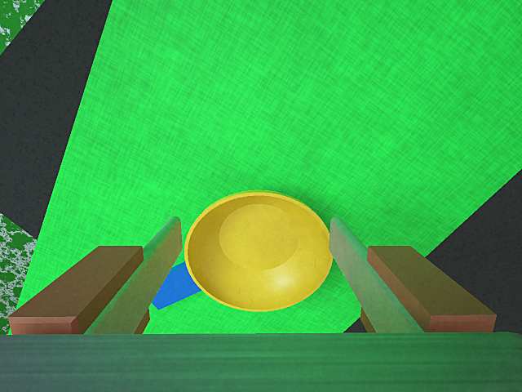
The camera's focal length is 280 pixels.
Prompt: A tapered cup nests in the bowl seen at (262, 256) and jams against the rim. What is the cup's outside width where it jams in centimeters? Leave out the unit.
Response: 12

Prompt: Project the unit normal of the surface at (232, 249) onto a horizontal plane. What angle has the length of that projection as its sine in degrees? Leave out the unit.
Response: 0

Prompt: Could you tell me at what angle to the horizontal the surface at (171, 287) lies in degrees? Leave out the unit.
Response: 0

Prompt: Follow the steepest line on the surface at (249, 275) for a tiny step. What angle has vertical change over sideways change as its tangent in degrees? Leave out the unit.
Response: 36

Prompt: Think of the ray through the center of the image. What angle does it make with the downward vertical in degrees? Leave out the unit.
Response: 27

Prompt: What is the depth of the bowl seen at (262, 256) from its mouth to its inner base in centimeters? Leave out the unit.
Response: 3

